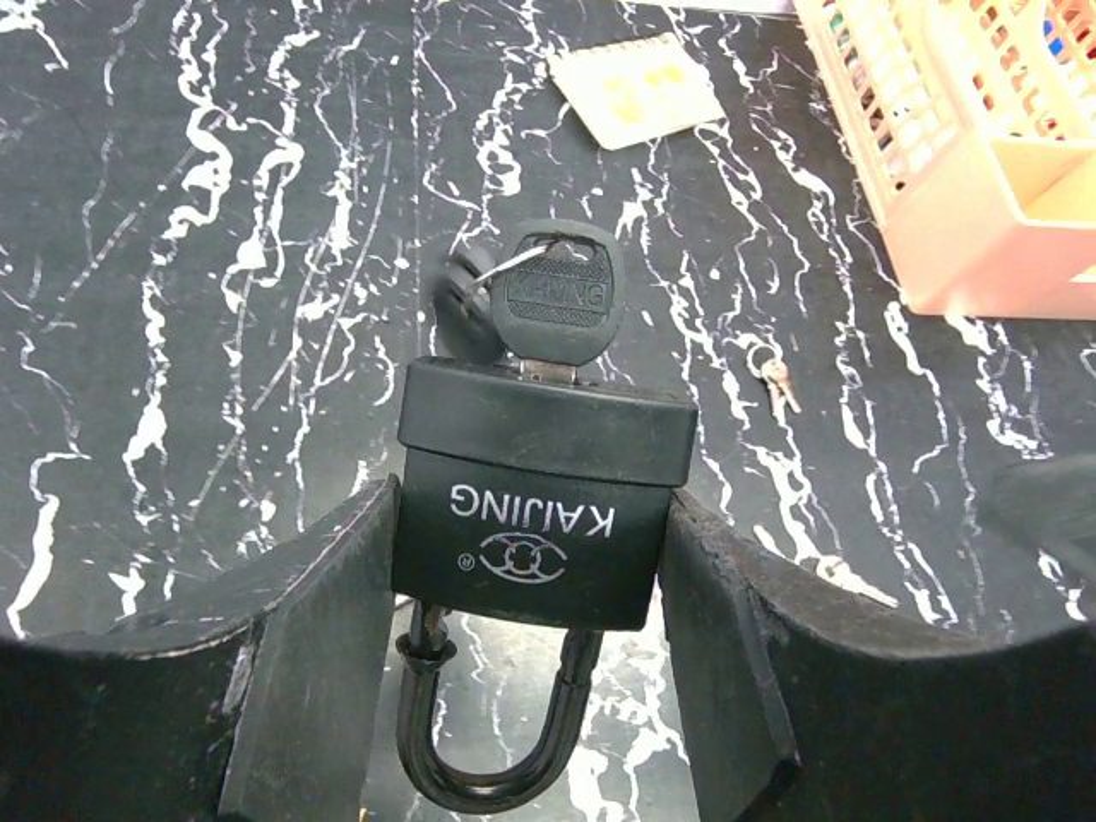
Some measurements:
The black lock @ (538, 483) — how wide is it in reality, in millimetres? Return JSON. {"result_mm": 52}
Let me know the depth of the black lock @ (538, 483). Answer in millimetres. Return JSON. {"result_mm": 129}
